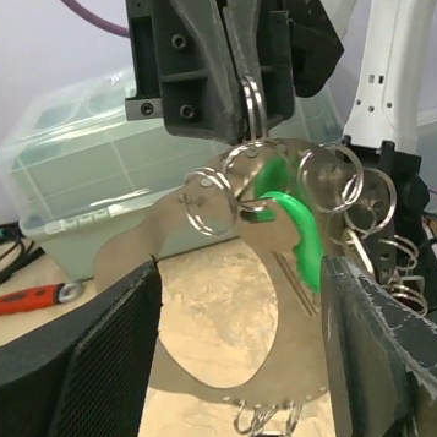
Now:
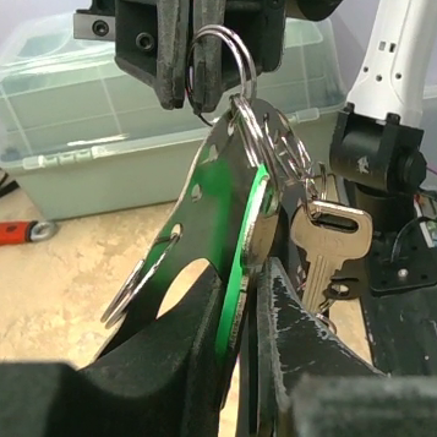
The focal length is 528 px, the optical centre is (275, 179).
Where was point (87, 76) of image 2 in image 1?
[97, 140]
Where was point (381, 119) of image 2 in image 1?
[376, 148]
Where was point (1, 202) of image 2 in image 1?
[29, 269]
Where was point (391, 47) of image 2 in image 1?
[379, 79]
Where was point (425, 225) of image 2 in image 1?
out of view
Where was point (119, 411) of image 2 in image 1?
on the gripper
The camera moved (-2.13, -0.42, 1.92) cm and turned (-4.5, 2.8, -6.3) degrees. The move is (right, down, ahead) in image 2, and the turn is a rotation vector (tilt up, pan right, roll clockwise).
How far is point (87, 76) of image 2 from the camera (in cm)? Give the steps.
In image 1: (97, 140)
Lens distortion: small
Corrected for the turn = (97, 140) rotated by (4.5, -2.8, 6.3) degrees = (74, 76)
Shift in x = 74 − 87 = -13 px
Pixels from centre = 74 − 275 = -201 px
Depth = (focal length × move right − pixels from centre × move ahead) ÷ shift = (528 × (-2.13) − (-201) × 1.92) ÷ (-13) = (-1124.64 − (-385.92)) ÷ (-13) = -738.72 ÷ (-13) = 56.8 cm
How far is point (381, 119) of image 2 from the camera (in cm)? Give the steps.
In image 1: (376, 148)
Lens distortion: small
Corrected for the turn = (376, 148) rotated by (4.5, -2.8, 6.3) degrees = (355, 117)
Shift in x = 355 − 381 = -26 px
Pixels from centre = 355 − 275 = 80 px
Depth = (focal length × move right − pixels from centre × move ahead) ÷ shift = (528 × (-2.13) − 80 × 1.92) ÷ (-26) = (-1124.64 − 153.6) ÷ (-26) = -1278.24 ÷ (-26) = 49.2 cm
